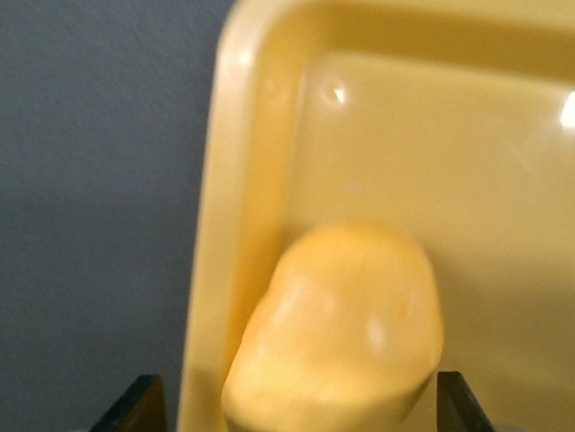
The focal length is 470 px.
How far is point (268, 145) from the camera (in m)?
0.17
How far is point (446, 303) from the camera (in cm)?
18.8
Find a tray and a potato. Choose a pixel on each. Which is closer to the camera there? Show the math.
Tray: at (521, 210), depth ≈ 18.3 cm
Potato: at (339, 355), depth ≈ 14.1 cm
Comparison: 14.1 < 18.3
Closer: potato
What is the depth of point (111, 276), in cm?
19.7
